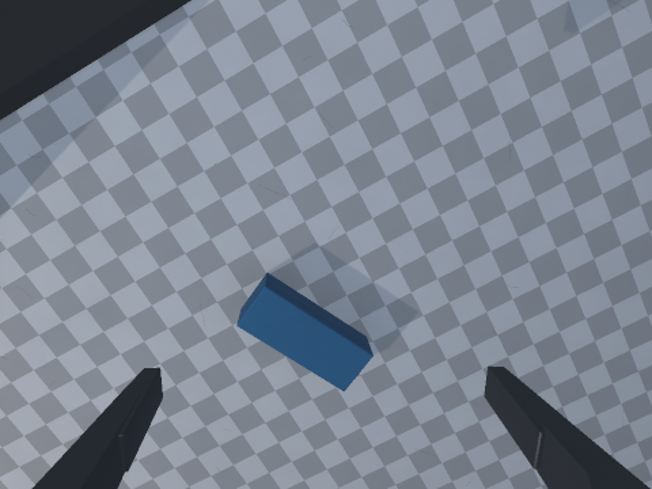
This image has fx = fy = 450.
**What distance separates the block at (304, 332) from the camera, in millimetres?**
271

**What's the distance to point (601, 97) from the camera position, in millimetres?**
276

**I'd like the distance from the camera to point (147, 294). Report lengths in millimetres.**
285

**Need depth of point (109, 84) from the camera. Report lengths in millimetres.**
251

**hey which is further back, point (88, 166) or point (448, 351)**
point (448, 351)

**Length of the straight line joining point (601, 97) and the block at (304, 332), in millimetres?**
225

